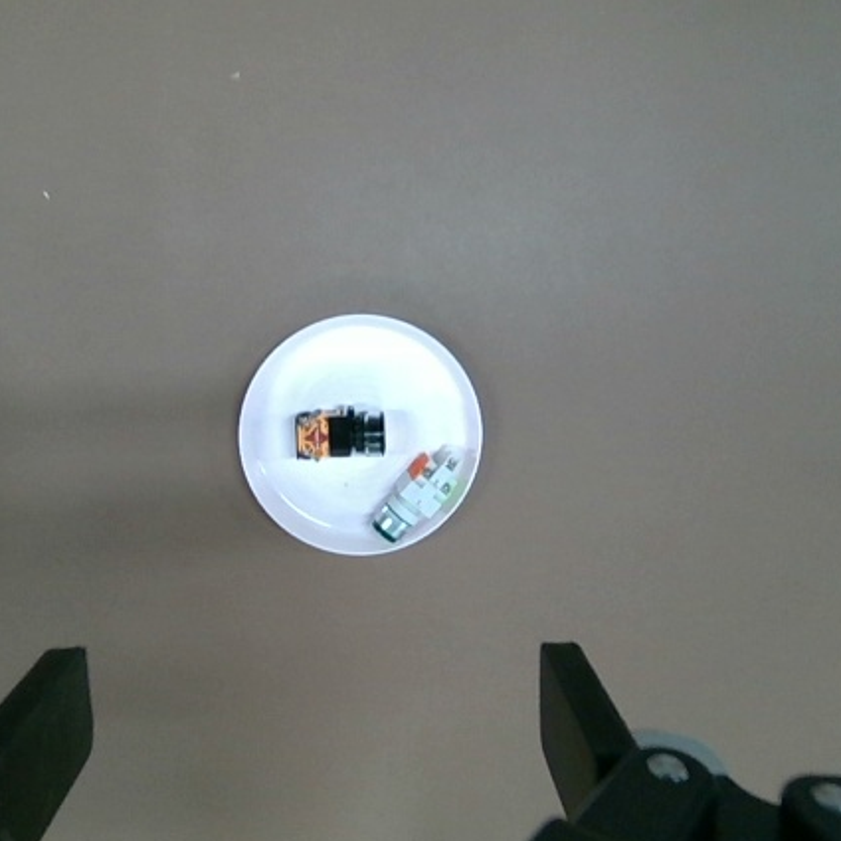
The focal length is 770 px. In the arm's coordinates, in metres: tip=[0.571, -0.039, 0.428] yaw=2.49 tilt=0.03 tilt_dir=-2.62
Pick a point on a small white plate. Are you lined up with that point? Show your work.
Small white plate: pixel (374, 363)
Where the gripper would land: (338, 413)
Offset right in the image ≈ 0.028 m
Offset up in the image ≈ 0.036 m
Image right, in the arm's axes = (cos(yaw), sin(yaw)) = (cos(2.49), sin(2.49)) = (-0.795, 0.606)
Image up, in the arm's axes = (-sin(yaw), cos(yaw)) = (-0.606, -0.795)
Move = offset right × image right + offset up × image up = 0.028 × (-0.795, 0.606) + 0.036 × (-0.606, -0.795) = (-0.044, -0.012) m
Target = tip + move = (0.571, -0.039) + (-0.044, -0.012) = (0.527, -0.051) m
Distance to move = √((-0.044)² + (-0.012)²) = 0.046 m
Lined up (within 0.02 m)? 0.046 ≥ 0.02, so no
